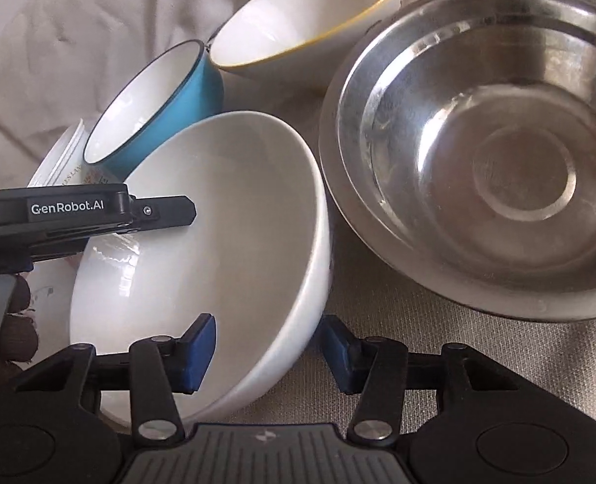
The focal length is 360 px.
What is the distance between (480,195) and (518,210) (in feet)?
0.068

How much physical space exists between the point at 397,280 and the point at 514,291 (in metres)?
0.079

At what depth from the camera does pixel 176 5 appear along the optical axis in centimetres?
41.3

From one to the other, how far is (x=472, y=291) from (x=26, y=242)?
0.165 m

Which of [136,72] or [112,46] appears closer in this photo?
[112,46]

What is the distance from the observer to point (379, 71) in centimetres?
16.4

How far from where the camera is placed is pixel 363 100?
0.530ft

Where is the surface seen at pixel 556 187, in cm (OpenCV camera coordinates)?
(12.3, -2.5, 14.0)

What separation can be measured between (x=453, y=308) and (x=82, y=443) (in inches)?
5.72

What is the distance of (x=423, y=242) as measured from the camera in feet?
0.488

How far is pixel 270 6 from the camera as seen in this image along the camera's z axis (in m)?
0.260

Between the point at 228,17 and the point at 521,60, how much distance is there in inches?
16.82

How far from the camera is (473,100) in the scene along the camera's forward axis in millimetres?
177

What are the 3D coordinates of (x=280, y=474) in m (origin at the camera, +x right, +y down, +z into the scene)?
(-0.002, 0.035, 0.047)

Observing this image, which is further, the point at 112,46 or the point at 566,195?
the point at 112,46

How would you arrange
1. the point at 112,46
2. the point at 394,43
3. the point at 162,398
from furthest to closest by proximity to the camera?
the point at 112,46 > the point at 394,43 > the point at 162,398

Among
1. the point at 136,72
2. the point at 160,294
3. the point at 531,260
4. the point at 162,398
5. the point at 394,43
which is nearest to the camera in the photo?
the point at 162,398

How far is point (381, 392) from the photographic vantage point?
0.233 feet

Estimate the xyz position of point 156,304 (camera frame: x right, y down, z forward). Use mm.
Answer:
(-74, 33, 181)

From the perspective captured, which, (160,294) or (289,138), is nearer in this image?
(289,138)

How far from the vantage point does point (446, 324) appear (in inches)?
5.81

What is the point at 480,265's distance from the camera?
0.470 feet

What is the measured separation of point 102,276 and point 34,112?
0.523 meters
